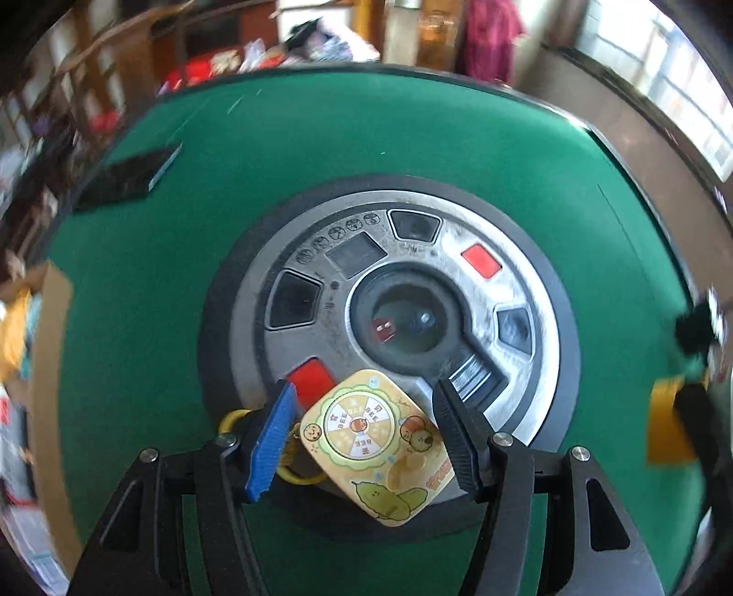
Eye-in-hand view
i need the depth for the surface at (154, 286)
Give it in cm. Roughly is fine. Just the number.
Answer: 15
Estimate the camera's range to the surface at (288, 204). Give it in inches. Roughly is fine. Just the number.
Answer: 7
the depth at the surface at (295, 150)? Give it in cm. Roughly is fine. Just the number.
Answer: 21
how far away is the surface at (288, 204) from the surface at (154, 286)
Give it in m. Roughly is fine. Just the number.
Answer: 0.11
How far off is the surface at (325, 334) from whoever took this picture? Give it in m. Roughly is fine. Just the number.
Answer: 0.14
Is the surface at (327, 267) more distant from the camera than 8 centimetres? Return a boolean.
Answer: True
